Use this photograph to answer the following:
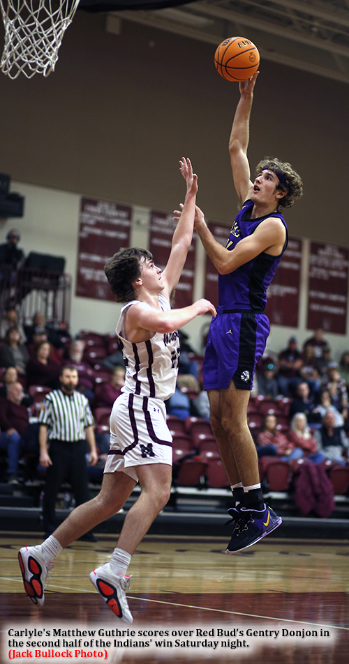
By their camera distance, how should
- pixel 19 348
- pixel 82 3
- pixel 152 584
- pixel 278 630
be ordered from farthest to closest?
pixel 19 348, pixel 82 3, pixel 152 584, pixel 278 630

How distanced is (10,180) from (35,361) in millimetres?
5083

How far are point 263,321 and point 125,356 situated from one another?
3.04 feet

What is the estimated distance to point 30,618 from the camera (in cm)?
386

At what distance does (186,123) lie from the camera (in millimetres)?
17938

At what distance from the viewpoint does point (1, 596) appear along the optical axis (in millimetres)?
4535

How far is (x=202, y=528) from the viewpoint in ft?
35.1

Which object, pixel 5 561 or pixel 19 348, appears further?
pixel 19 348

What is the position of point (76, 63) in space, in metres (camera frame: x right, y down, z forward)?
(-2.02, -5.54, 16.38)

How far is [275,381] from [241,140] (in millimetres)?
11261

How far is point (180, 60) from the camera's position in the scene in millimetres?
17797

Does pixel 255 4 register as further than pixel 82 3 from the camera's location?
Yes

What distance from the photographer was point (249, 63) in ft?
16.0

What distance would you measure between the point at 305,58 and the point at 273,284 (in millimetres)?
5495

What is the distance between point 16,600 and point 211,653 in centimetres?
153

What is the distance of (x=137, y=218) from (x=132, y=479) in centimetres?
1361

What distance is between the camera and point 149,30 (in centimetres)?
1734

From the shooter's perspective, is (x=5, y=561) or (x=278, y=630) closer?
(x=278, y=630)

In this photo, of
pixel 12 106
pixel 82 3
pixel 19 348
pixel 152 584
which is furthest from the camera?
pixel 12 106

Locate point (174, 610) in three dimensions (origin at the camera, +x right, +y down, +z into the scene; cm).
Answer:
(0, 154, 438)

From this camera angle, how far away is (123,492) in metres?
4.25

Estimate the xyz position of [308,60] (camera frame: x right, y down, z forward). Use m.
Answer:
(3.23, -6.53, 19.09)

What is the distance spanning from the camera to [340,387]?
52.7 ft
